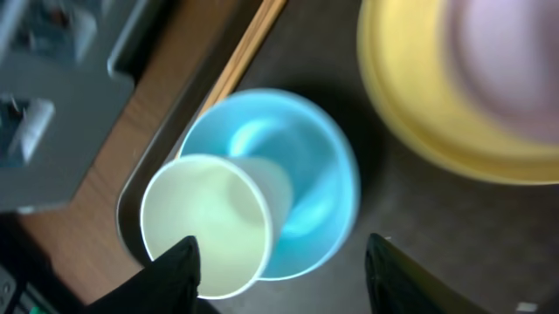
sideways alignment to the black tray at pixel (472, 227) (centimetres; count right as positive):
13
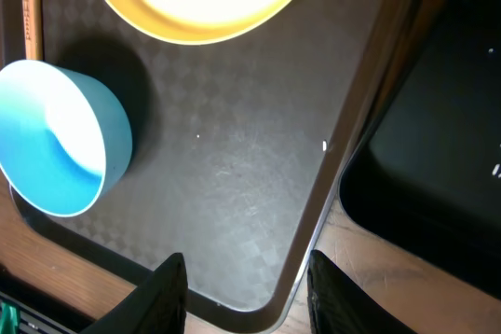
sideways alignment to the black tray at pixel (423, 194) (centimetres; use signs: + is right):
12
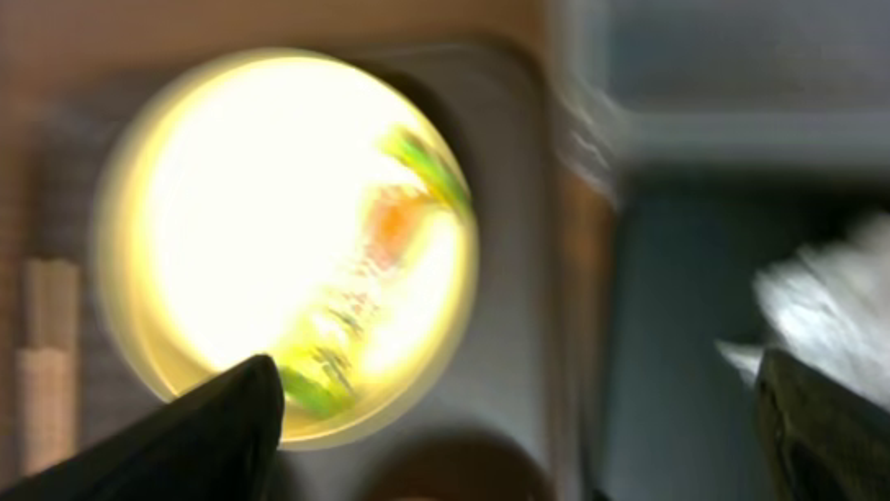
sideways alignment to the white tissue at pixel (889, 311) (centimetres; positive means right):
17
